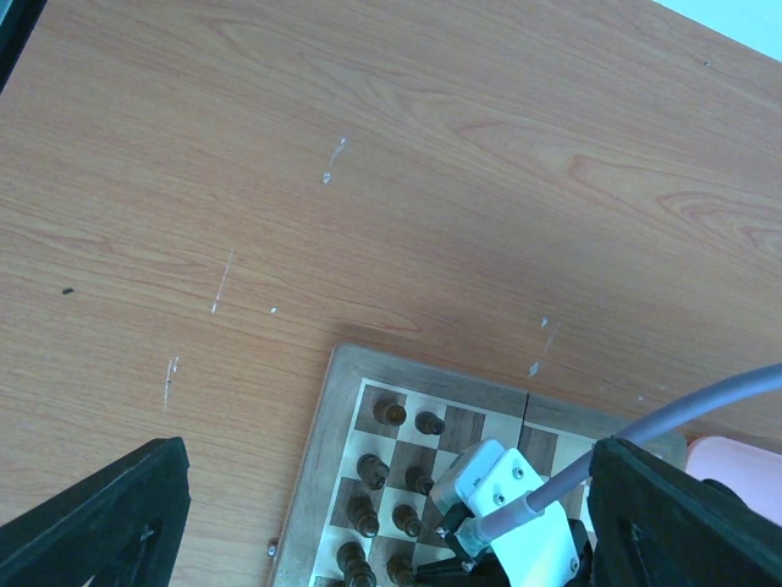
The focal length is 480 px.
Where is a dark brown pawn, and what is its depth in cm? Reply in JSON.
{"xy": [362, 516], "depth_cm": 29.3}
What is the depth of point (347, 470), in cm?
31.1
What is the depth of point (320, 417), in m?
0.312
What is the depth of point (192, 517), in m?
0.308
